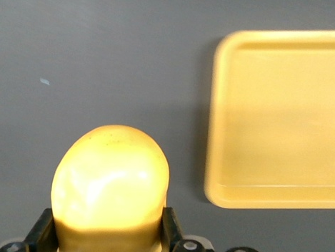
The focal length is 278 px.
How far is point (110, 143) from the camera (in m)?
0.149
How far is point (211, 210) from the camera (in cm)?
46.9
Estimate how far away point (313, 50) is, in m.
0.391
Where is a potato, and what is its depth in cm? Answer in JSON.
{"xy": [111, 189], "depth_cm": 13.9}
